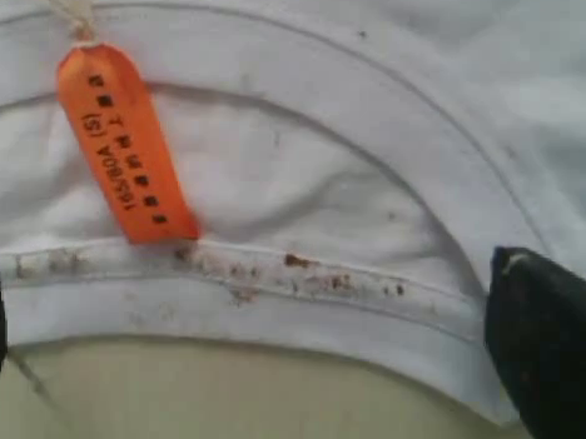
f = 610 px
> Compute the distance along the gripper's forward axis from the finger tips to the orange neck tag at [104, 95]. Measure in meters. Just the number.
0.028
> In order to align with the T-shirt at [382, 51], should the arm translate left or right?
right
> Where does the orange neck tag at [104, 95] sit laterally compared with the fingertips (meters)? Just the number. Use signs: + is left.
0.031
